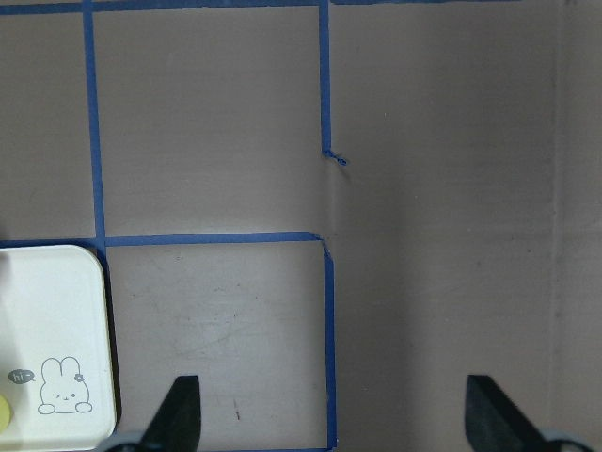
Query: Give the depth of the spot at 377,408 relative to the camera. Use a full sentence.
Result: The camera is separated from the spot at 377,408 by 47.7 centimeters.
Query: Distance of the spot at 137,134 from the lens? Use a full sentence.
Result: Along the camera's viewing axis, the spot at 137,134 is 45.3 centimeters out.
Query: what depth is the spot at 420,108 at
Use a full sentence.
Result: From where the picture was taken, the spot at 420,108 is about 45.1 centimeters away.
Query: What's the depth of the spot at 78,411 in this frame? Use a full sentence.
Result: The spot at 78,411 lies at roughly 47.5 centimeters from the camera.
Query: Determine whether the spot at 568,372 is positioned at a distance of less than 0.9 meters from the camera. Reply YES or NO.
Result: YES
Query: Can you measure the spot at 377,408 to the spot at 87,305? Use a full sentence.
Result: In the real scene, the spot at 377,408 and the spot at 87,305 are separated by 33.3 centimeters, point to point.
